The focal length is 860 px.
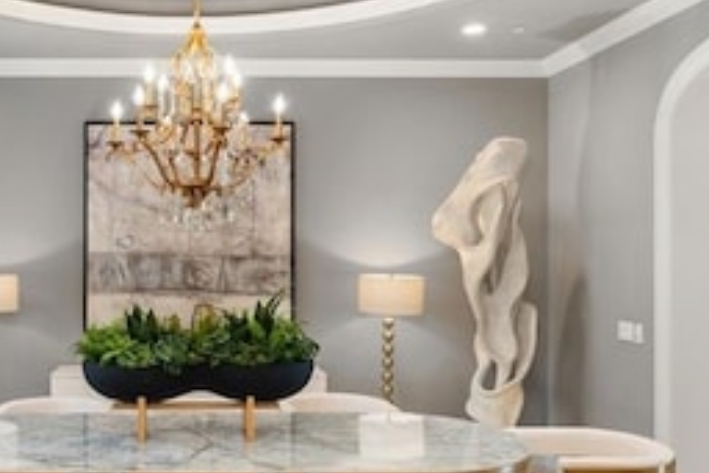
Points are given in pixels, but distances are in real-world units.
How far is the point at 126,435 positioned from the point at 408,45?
11.0ft

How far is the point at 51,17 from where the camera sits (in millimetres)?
4735

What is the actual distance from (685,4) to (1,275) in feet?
13.1

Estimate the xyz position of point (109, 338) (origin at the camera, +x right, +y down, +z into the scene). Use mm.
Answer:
(-986, 410, 3306)

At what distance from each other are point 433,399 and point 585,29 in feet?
8.20

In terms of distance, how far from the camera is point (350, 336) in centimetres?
590

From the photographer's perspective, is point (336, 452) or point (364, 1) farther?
point (364, 1)

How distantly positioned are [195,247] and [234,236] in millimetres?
269

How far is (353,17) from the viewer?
5.04 m

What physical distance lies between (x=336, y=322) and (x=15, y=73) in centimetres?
272

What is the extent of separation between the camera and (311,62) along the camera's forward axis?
5822mm

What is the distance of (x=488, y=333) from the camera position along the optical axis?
5.34 meters

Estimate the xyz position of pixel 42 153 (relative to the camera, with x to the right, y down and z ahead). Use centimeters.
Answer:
(-209, -56, 546)

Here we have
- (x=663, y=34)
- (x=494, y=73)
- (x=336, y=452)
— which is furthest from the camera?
(x=494, y=73)

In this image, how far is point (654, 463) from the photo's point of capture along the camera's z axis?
343 cm

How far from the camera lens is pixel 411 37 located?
5.37 metres

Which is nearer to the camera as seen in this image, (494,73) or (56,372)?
(56,372)

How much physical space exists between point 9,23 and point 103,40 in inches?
23.4

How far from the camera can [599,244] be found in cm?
548

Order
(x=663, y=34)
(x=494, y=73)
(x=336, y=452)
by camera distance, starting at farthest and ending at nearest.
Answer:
1. (x=494, y=73)
2. (x=663, y=34)
3. (x=336, y=452)

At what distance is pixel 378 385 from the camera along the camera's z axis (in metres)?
5.93

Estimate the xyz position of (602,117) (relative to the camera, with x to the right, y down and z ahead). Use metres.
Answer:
(1.38, -0.69, 5.50)

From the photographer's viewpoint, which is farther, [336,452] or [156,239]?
[156,239]
